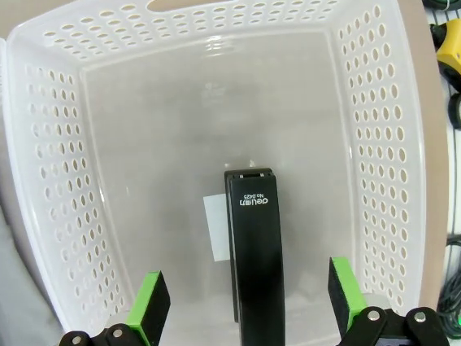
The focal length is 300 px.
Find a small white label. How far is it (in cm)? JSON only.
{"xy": [218, 229], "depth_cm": 21.1}
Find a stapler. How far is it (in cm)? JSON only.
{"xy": [255, 262], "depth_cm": 16.7}
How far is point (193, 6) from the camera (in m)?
0.142
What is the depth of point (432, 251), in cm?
21.9
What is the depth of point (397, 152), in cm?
14.7
